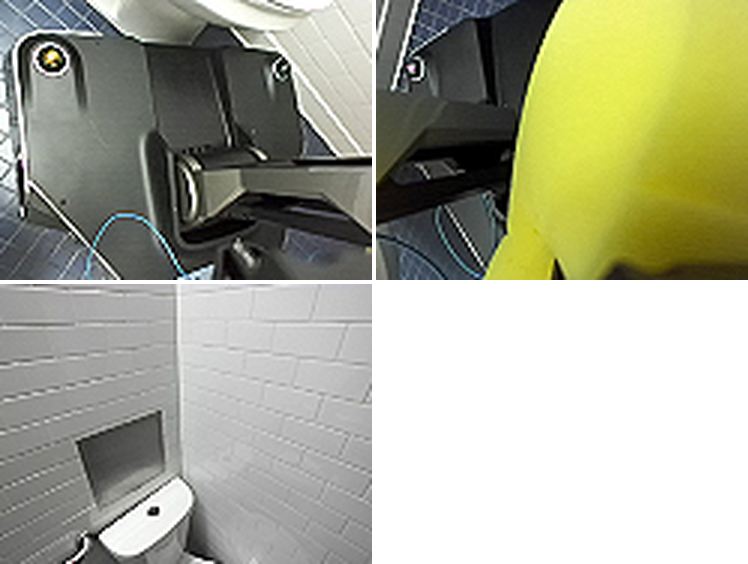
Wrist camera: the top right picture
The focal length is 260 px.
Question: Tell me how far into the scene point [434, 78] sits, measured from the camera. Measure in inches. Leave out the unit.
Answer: 21.4

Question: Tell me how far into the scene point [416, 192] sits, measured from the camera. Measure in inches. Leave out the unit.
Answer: 6.0

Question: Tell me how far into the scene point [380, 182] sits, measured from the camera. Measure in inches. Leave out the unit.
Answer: 5.1

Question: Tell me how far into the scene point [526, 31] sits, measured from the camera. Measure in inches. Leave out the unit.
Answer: 19.9

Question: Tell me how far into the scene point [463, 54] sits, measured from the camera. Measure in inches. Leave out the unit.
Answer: 20.3

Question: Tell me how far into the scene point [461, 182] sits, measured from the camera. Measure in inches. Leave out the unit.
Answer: 7.5

